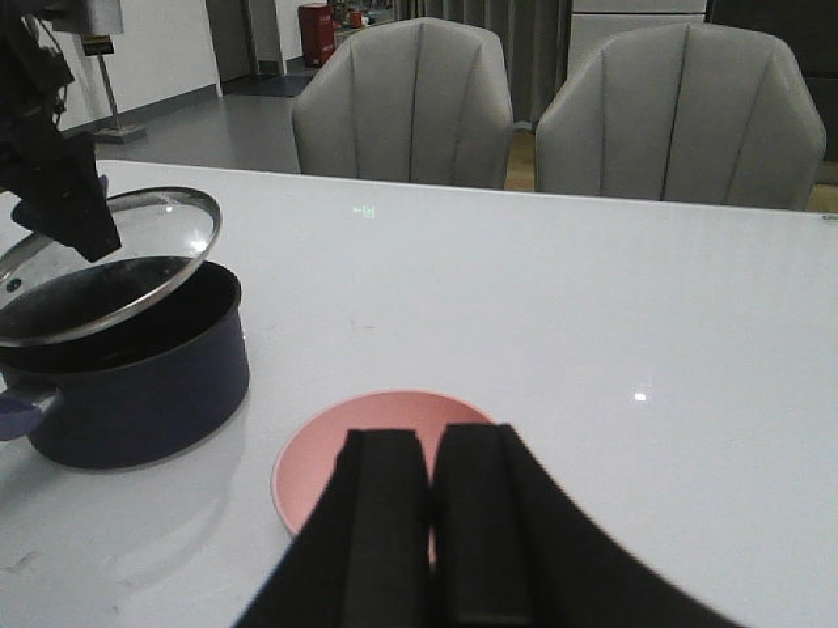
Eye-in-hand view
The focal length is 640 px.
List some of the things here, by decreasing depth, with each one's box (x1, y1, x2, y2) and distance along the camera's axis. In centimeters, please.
gray upholstered chair: [293, 18, 512, 188]; 137.5 cm
gray upholstered chair: [536, 24, 825, 209]; 117.2 cm
pink plate: [271, 391, 491, 535]; 37.3 cm

